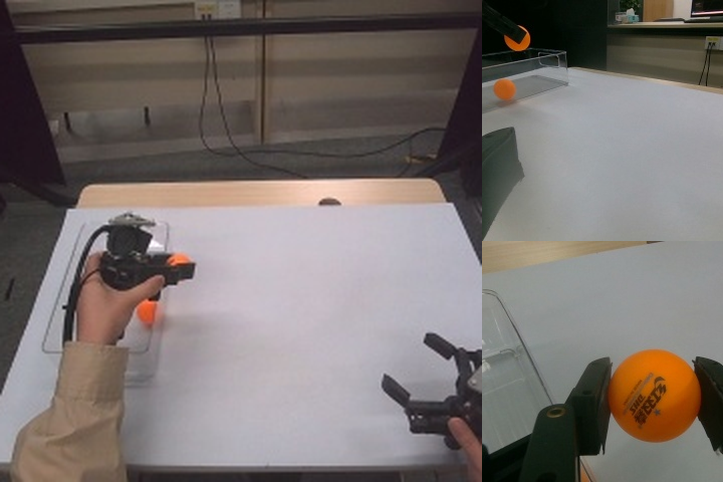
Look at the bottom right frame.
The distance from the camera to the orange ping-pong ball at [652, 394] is 3.2 in.
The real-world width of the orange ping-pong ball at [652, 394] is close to 1.4 in.
